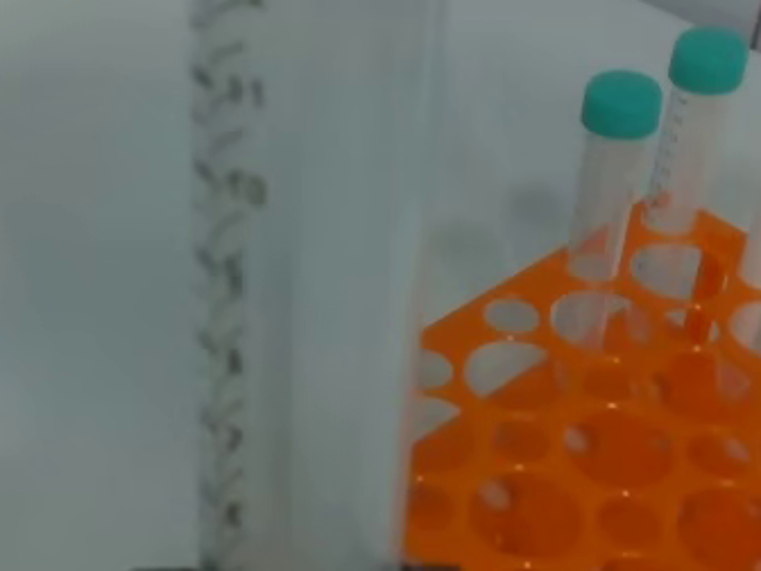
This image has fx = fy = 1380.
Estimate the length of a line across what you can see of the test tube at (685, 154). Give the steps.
Real size ≈ 6.8 cm
Opposite edges: (666, 233), (718, 27)
Size in the image = √((718 − 666)² + (233 − 27)²) = 212 px
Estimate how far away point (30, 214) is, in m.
0.541
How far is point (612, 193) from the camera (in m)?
0.406
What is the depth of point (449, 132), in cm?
58.8
